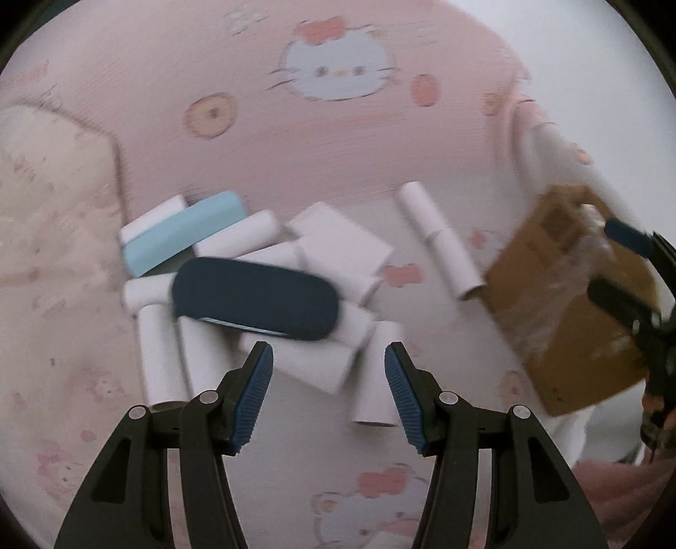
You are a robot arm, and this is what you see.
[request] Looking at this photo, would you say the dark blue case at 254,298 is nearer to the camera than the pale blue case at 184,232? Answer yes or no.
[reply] yes
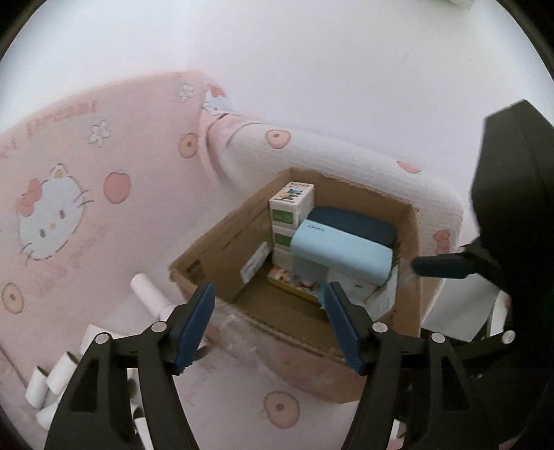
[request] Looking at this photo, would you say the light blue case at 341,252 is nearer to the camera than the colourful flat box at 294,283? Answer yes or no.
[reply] yes
